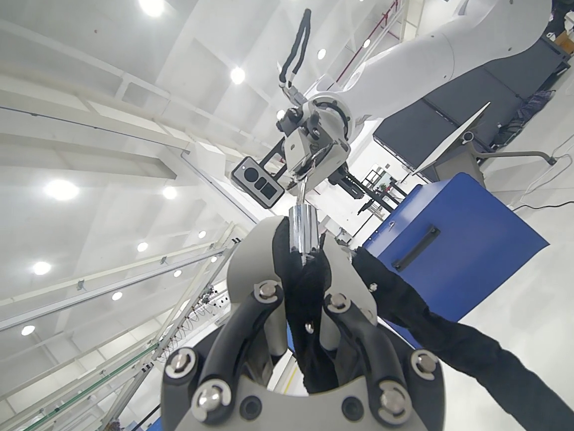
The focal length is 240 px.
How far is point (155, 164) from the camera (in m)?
4.679
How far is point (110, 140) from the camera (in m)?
3.703
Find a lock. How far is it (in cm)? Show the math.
Pixel: (305, 227)
Opposite edges: (289, 228), (318, 227)
Size in the image = √((318 - 289)² + (228 - 227)²) = 29 px
Actual size ≈ 1.5 cm
Depth = focal length × actual size / size in the image = 240 × 1.5 / 29 = 12.4 cm
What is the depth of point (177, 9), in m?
3.251
